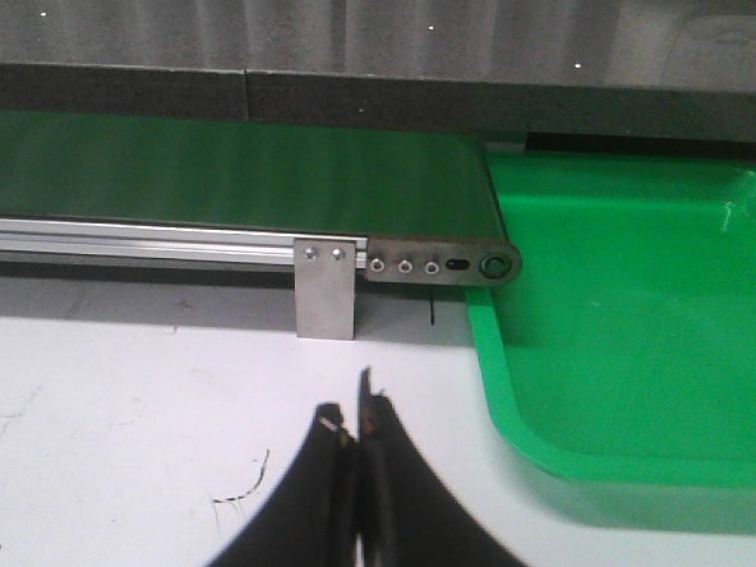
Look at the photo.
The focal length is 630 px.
- the green tray at pixel [618, 347] lateral side relative to the gripper: right
- the green tray at pixel [618, 347] forward distance from tips along the approach axis (mm): 231
